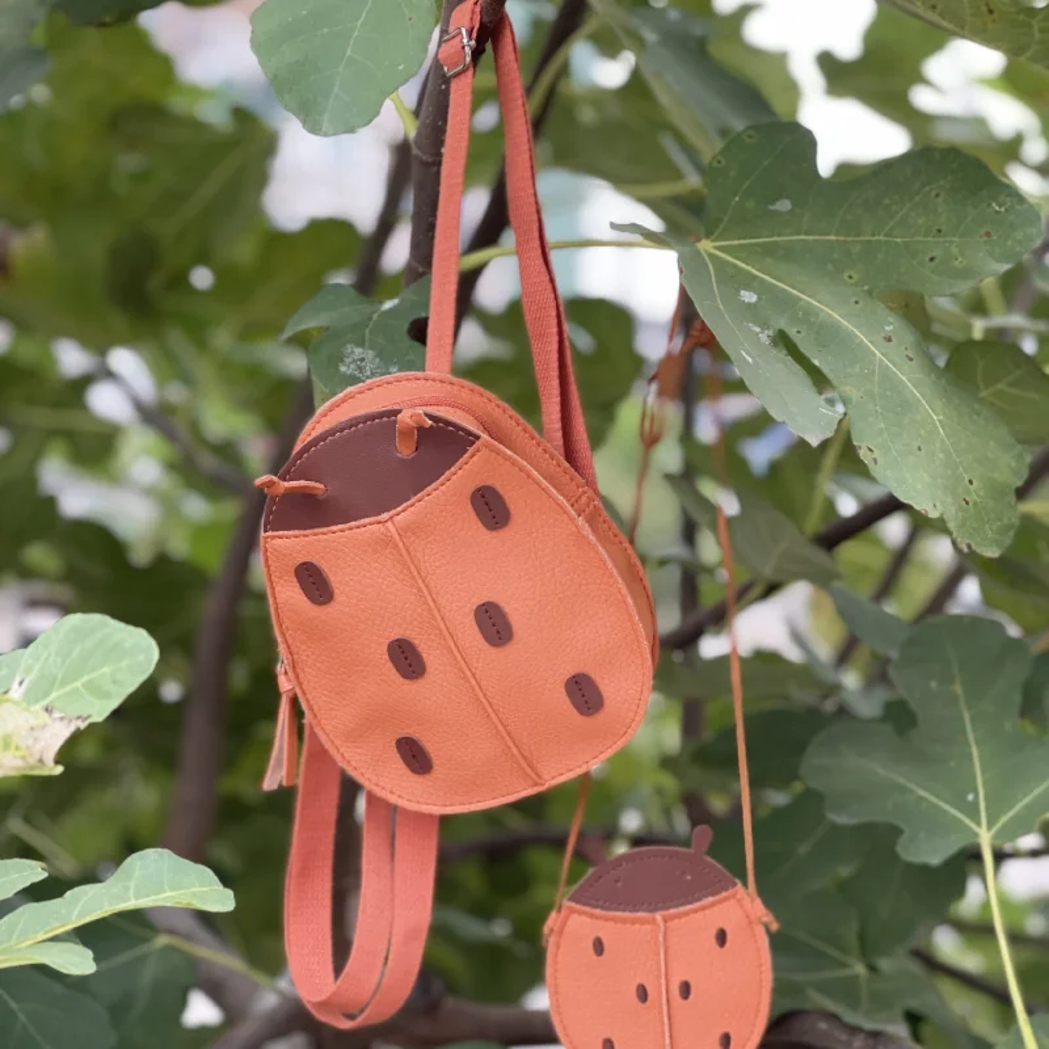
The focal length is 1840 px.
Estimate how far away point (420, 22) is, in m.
0.933
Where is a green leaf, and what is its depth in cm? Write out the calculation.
Pixel: (838, 317)
Edge pixels: (752, 129), (1007, 542)
Size in pixels = sqrt((1007 - 752)^2 + (542 - 129)^2) = 485 px
Real size: about 26.6 cm
Distance = focal length * real size / size in pixels = 1840 * 26.6 / 485 = 100.9 cm
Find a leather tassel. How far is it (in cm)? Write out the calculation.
Pixel: (283, 740)
Edge pixels: (281, 786), (282, 665)
Size in pixels = sqrt((282 - 281)^2 + (786 - 665)^2) = 121 px
Real size: about 6.7 cm
Distance = focal length * real size / size in pixels = 1840 * 6.7 / 121 = 101.9 cm
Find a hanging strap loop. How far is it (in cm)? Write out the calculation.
Pixel: (376, 906)
Edge pixels: (311, 728), (363, 1024)
Size in pixels = sqrt((363 - 311)^2 + (1024 - 728)^2) = 301 px
Real size: about 17.0 cm
Distance = focal length * real size / size in pixels = 1840 * 17.0 / 301 = 103.9 cm
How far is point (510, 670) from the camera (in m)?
0.949
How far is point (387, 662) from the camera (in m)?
0.960
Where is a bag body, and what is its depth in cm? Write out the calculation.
Pixel: (451, 598)
Edge pixels: (345, 394), (550, 783)
Size in pixels = sqrt((550 - 345)^2 + (783 - 394)^2) = 440 px
Real size: about 22.5 cm
Distance = focal length * real size / size in pixels = 1840 * 22.5 / 440 = 94.1 cm
